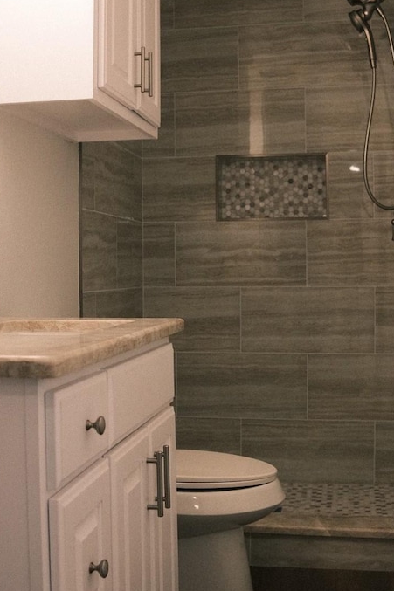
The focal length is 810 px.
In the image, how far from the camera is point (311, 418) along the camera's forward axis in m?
3.68

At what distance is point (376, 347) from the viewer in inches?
142

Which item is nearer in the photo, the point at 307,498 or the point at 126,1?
the point at 126,1

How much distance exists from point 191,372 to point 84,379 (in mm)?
2410

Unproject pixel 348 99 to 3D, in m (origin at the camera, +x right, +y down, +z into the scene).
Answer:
(0.67, -0.88, 3.63)

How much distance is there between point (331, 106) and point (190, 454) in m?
1.79

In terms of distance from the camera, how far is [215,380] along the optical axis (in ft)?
12.3

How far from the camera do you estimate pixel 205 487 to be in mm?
2388

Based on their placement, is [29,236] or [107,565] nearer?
[107,565]

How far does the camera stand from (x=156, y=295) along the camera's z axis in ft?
12.5

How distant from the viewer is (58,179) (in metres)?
2.63

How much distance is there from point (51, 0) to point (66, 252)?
92 cm

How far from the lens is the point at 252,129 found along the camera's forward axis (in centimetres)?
372

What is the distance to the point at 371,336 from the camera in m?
3.62

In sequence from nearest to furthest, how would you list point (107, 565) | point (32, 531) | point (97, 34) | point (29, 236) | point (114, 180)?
point (32, 531), point (107, 565), point (97, 34), point (29, 236), point (114, 180)

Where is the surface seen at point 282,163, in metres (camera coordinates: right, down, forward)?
(0.39, -0.60, 3.74)

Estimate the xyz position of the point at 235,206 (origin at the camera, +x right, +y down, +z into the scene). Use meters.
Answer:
(0.18, -0.41, 3.76)

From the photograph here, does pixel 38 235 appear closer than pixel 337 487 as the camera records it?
Yes

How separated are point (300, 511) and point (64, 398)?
2.09 meters

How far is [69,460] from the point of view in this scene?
4.16 ft

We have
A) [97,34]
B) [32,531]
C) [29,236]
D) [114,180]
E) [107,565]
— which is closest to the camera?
[32,531]

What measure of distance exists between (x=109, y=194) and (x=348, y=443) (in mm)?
1525

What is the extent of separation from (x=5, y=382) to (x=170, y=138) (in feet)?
9.00
